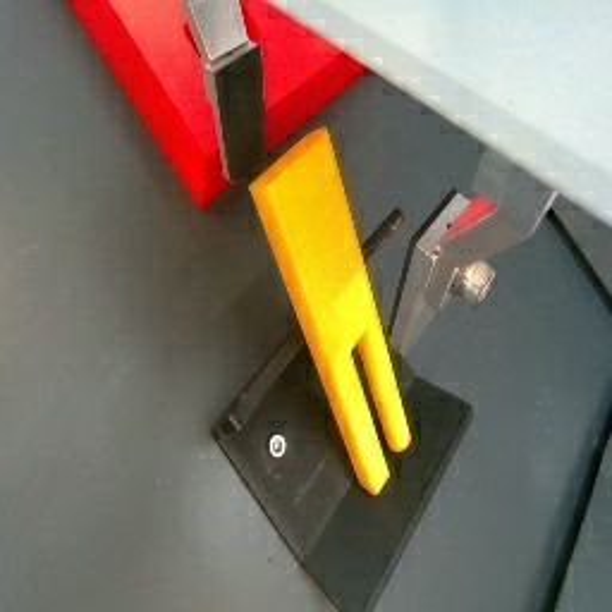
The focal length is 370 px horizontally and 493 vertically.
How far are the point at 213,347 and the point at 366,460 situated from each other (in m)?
0.102

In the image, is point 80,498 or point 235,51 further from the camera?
point 80,498

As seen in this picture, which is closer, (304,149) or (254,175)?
(304,149)

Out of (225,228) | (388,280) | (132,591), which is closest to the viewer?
(132,591)

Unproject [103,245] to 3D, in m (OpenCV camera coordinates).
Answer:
(-0.115, -0.027, 0.218)

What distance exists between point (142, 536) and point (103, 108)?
7.67 inches

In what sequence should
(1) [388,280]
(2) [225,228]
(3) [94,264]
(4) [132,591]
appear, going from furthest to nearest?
1. (1) [388,280]
2. (2) [225,228]
3. (3) [94,264]
4. (4) [132,591]

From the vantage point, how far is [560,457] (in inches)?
11.60

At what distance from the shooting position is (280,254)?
0.156 meters

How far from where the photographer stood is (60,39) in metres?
0.237

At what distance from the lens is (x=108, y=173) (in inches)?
8.98

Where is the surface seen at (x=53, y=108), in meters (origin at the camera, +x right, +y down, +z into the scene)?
(-0.150, -0.091, 0.226)

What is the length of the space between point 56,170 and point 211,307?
109 millimetres

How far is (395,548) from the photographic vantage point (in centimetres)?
19.6

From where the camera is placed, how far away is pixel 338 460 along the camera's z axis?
0.228 metres

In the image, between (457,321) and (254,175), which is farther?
(457,321)

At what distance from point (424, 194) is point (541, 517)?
20.6cm

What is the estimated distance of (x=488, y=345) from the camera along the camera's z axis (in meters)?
0.296

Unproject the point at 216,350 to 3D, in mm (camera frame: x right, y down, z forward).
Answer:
(-50, 20, 226)

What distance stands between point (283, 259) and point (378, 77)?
22.5 cm

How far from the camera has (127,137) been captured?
0.777 ft

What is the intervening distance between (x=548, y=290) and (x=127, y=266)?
345 millimetres

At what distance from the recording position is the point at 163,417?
0.209 metres
